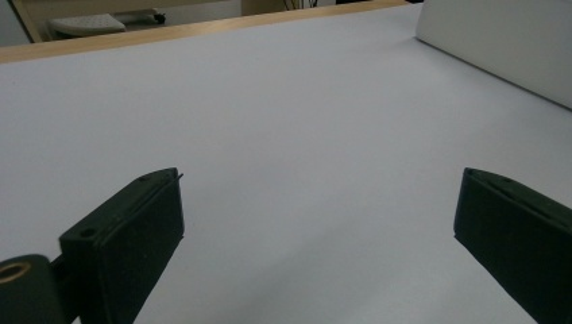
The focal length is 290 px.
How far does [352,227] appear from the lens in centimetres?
18.2

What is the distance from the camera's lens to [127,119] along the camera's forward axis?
238 mm

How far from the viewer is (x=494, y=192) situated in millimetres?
74

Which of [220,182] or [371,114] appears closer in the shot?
[220,182]

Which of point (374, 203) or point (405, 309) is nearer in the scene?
point (405, 309)

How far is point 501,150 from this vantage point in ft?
0.822

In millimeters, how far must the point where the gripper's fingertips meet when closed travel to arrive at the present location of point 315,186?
90

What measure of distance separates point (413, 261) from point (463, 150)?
0.420 ft

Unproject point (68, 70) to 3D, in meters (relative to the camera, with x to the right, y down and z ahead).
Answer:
(-0.213, -0.089, 0.283)

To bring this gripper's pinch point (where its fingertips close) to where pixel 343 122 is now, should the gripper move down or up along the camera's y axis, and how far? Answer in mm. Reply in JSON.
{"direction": "up", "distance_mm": 43}

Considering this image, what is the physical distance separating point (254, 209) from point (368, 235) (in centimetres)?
7.2

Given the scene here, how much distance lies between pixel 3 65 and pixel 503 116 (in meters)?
0.492

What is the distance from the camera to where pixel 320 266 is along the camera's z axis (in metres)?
0.161

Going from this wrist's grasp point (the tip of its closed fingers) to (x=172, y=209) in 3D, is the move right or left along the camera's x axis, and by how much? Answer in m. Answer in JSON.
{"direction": "left", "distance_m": 0.042}

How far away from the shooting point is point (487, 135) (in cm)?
26.4

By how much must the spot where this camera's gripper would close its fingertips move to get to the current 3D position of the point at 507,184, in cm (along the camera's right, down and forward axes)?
(4.8, -0.2, -3.8)

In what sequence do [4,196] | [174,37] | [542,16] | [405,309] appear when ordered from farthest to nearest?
[174,37]
[542,16]
[4,196]
[405,309]

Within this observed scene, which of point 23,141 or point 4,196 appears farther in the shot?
point 23,141

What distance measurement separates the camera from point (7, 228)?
0.528ft

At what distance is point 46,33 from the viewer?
3.670 feet

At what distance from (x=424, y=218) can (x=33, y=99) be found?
1.060 ft

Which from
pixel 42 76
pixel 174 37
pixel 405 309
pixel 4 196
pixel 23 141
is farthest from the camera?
pixel 174 37

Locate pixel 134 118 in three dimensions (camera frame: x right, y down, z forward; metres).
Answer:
(-0.125, -0.036, 0.239)

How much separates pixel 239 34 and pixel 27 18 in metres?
1.123

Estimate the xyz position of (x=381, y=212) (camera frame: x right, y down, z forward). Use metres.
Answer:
(0.062, 0.033, 0.192)

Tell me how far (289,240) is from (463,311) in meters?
0.097

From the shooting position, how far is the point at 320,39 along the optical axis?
39.0cm
